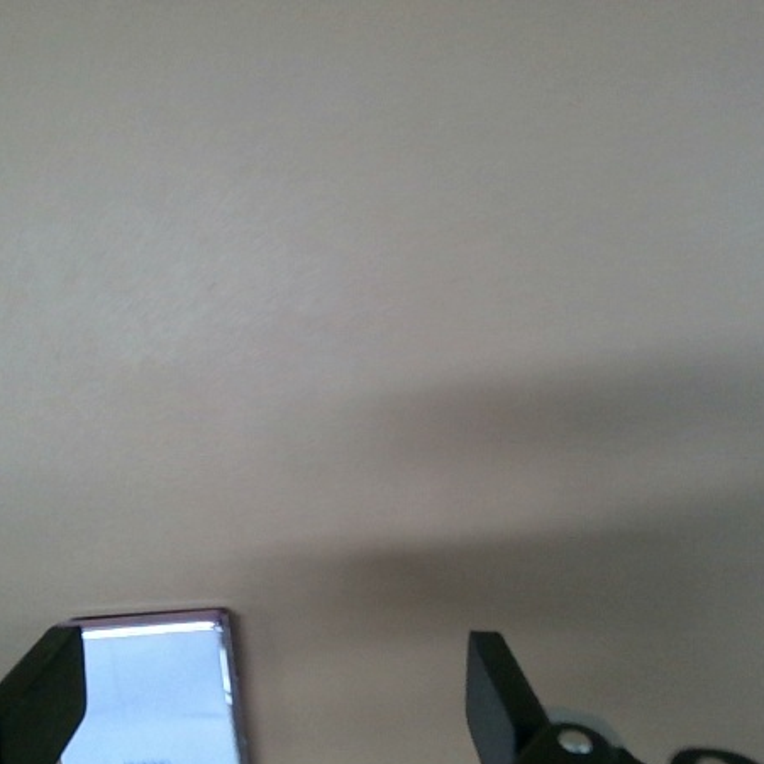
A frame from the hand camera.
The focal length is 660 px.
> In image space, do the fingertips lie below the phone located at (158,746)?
No
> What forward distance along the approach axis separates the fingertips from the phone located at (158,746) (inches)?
3.5 in
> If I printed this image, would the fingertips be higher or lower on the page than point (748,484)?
Lower
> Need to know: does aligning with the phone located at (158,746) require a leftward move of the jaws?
Yes
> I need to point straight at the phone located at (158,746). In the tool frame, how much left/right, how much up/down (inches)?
Left: 2.2 in, down: 3.4 in
